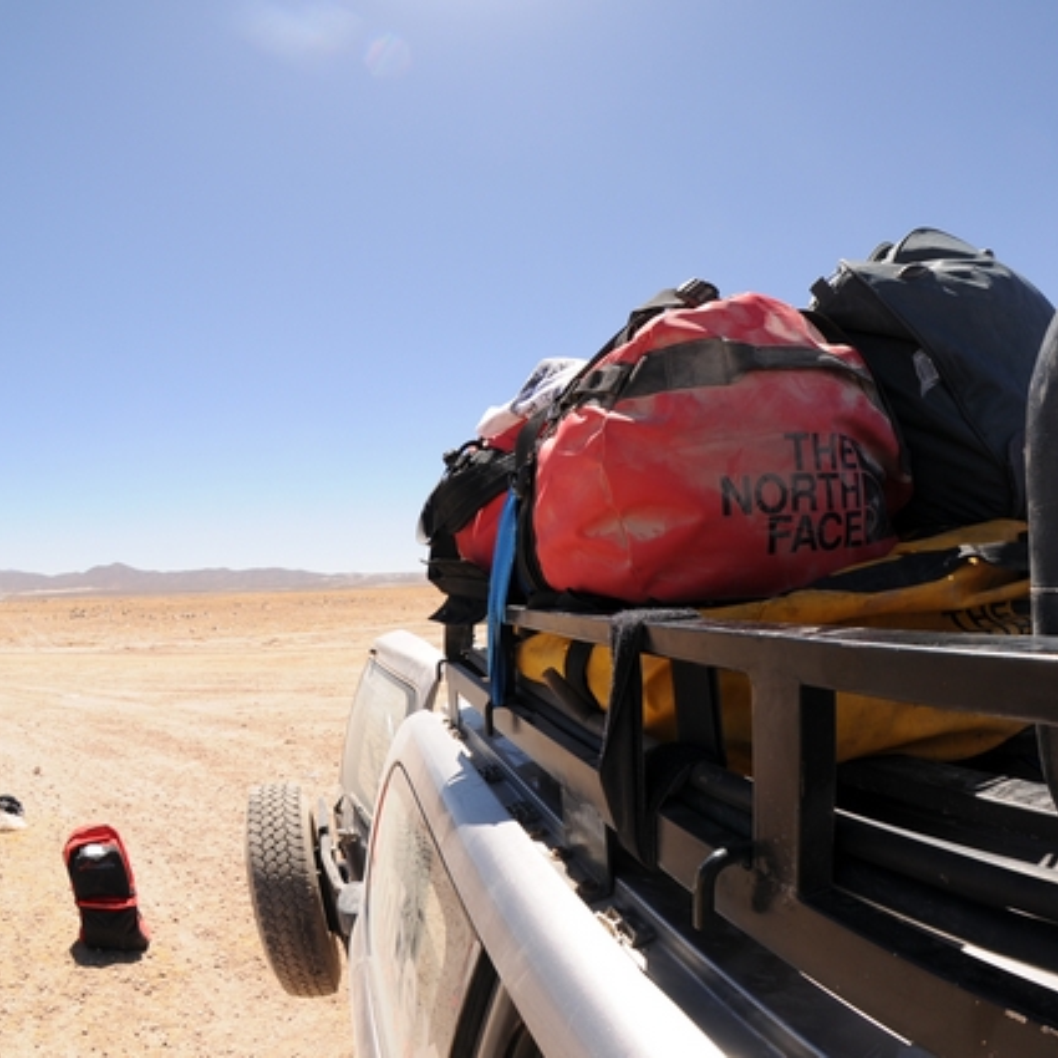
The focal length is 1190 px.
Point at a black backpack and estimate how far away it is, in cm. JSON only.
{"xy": [944, 367], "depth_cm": 170.9}
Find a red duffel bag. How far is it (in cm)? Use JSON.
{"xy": [710, 461], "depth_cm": 151.0}
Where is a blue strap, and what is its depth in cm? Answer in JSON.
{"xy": [499, 601], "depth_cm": 191.5}
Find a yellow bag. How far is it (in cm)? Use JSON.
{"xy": [852, 606], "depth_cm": 146.2}
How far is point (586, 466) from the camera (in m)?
1.57
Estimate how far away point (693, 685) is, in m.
1.41
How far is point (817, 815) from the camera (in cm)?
104.8
